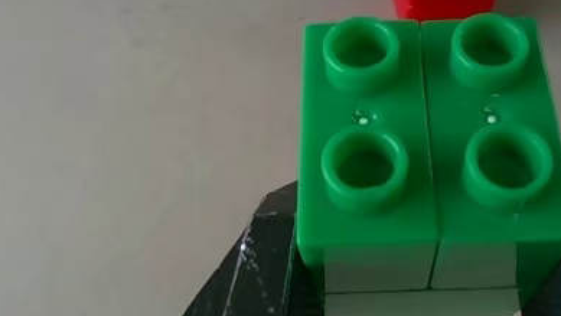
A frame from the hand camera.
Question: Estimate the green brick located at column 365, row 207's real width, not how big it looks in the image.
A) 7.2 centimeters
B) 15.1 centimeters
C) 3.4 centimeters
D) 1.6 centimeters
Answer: D)

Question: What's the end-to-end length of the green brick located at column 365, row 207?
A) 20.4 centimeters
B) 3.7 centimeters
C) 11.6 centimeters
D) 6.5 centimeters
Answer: B)

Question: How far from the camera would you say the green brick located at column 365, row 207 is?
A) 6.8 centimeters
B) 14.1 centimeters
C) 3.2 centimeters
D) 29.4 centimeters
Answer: A)

